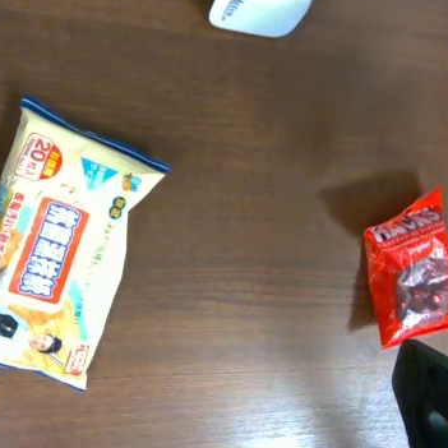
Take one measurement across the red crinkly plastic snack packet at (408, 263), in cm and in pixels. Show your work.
True size ~ 12.8 cm
Endpoints: (400, 214), (421, 334)
Size in the image = sqrt((421 - 400)**2 + (334 - 214)**2) = 122 px
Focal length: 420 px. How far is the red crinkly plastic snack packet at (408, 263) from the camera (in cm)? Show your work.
Distance = focal length * true size / size in the image = 420 * 12.8 / 122 = 44.1 cm
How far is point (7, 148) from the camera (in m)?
0.371
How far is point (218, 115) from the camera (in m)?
0.420
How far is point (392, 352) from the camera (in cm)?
46.5
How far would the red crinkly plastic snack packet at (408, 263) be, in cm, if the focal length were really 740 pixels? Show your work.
Distance = focal length * true size / size in the image = 740 * 12.8 / 122 = 77.6 cm
